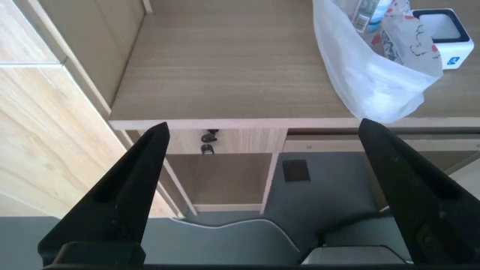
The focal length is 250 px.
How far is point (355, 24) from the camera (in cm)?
48.8
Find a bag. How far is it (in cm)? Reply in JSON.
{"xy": [379, 86], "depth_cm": 35.5}
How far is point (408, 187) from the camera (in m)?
0.091
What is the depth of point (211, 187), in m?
0.974
